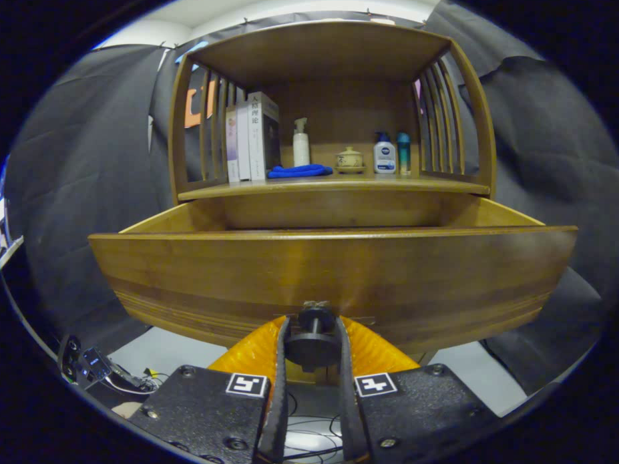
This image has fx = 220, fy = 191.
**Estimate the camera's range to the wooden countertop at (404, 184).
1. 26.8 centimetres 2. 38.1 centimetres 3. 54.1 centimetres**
1.

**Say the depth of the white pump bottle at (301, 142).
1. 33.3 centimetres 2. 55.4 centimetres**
2.

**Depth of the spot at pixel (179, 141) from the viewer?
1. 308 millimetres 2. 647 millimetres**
1.

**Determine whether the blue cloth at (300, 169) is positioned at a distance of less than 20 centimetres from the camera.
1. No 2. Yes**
1.

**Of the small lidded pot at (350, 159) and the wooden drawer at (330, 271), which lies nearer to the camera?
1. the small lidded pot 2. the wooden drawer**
2.

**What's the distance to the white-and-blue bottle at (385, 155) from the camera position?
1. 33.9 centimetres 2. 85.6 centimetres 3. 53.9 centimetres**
3.

